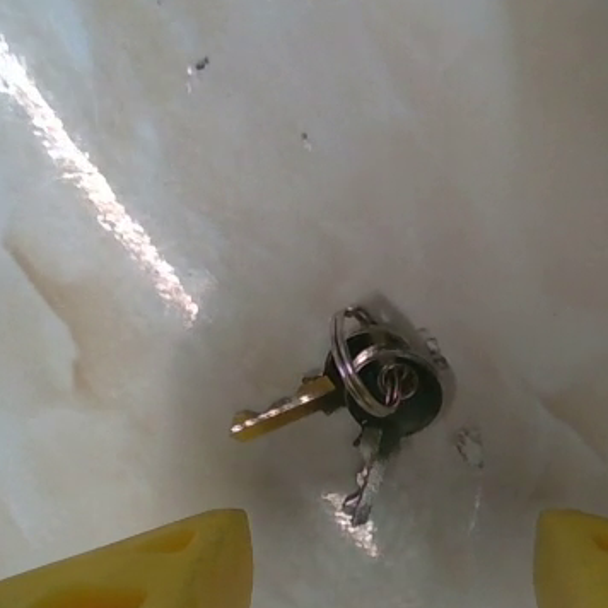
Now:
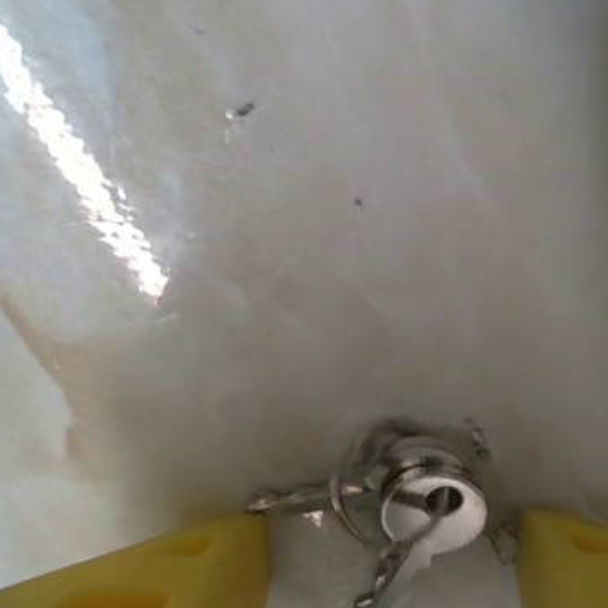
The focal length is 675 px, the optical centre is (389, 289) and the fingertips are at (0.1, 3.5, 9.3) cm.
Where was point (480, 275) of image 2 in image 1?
[417, 194]
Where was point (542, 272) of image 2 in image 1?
[471, 187]
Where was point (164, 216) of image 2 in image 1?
[143, 163]
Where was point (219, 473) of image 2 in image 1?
[208, 396]
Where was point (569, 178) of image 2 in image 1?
[485, 100]
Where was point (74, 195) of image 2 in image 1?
[67, 151]
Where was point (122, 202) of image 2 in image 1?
[107, 154]
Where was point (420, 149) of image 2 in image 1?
[353, 85]
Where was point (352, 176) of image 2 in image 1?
[297, 114]
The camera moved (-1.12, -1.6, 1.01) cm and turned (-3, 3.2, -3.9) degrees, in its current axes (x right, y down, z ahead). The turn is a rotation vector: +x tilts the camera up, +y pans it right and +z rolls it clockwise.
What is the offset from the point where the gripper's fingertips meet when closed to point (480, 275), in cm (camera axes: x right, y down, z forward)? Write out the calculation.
Match in image 1: (417, 194)
Lens distortion: small
Without the rotation = (417, 194) rotated by (3, -3.2, 3.9) degrees = (387, 159)
Disparity in y = 159 - 275 = -116 px
Pixels from centre = 159 - 289 = -130 px
Depth = (focal length * move down - pixels from centre * move ahead) / disparity = (675 * (-1.6) - (-130) * 1.01) / (-116) = (-1080 - (-131.3)) / (-116) = -948.7 / (-116) = 8.2 cm
Right of the camera = (x - centre x) * depth / focal length = (480 - 389) * 8.2 / 675 = 1.1 cm
Down from the camera = (y - centre y) * depth / focal length = (275 - 289) * 8.2 / 675 = -0.2 cm
From the fingertips = (right, down, depth) - fingertips = (1.1, -0.2, 8.2) - (0.1, 3.5, 9.3) = (1.0, -3.7, -1.1) cm
Is that point where the fingertips would close? no
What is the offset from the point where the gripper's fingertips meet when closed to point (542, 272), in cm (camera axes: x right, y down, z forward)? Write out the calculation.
Match in image 1: (471, 187)
Lens distortion: small
Without the rotation = (471, 187) rotated by (3, -3.2, 3.9) degrees = (442, 156)
Disparity in y = 156 - 272 = -116 px
Pixels from centre = 156 - 289 = -133 px
Depth = (focal length * move down - pixels from centre * move ahead) / disparity = (675 * (-1.6) - (-133) * 1.01) / (-116) = (-1080 - (-134.33)) / (-116) = -945.67 / (-116) = 8.2 cm
Right of the camera = (x - centre x) * depth / focal length = (542 - 389) * 8.2 / 675 = 1.9 cm
Down from the camera = (y - centre y) * depth / focal length = (272 - 289) * 8.2 / 675 = -0.2 cm
From the fingertips = (right, down, depth) - fingertips = (1.9, -0.2, 8.2) - (0.1, 3.5, 9.3) = (1.8, -3.7, -1.1) cm
Is that point where the fingertips would close? no
